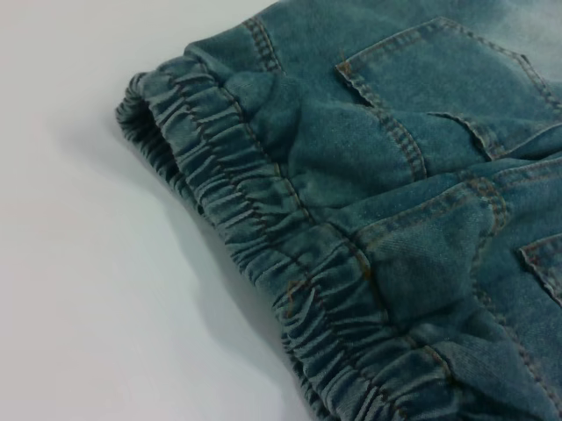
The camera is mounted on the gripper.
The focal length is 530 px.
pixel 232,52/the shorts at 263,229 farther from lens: Pixel 232,52.
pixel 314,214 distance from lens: 23.0 cm.
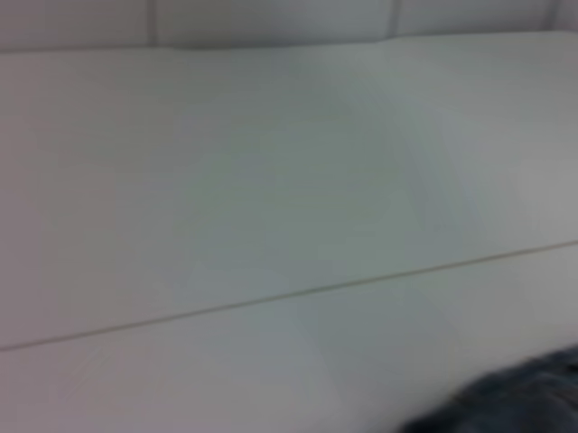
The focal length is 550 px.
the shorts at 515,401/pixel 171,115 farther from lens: Pixel 171,115.
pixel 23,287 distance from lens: 37.0 cm.
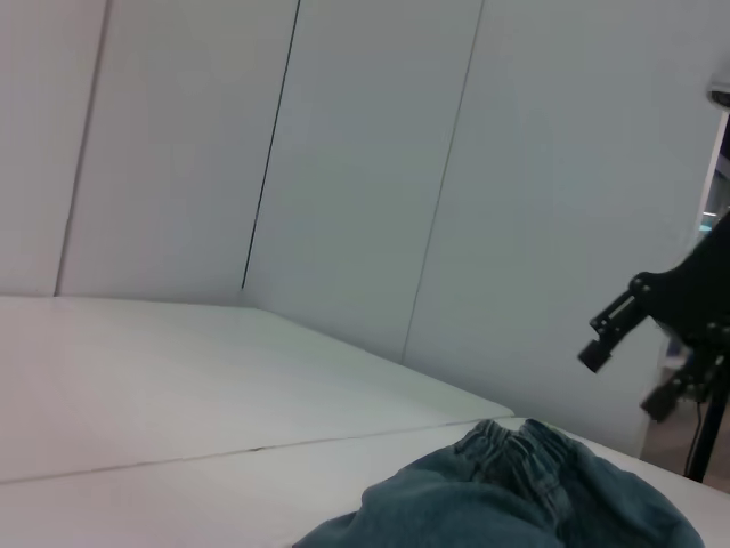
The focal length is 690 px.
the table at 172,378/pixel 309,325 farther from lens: Pixel 309,325.
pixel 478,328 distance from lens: 106.3 cm.
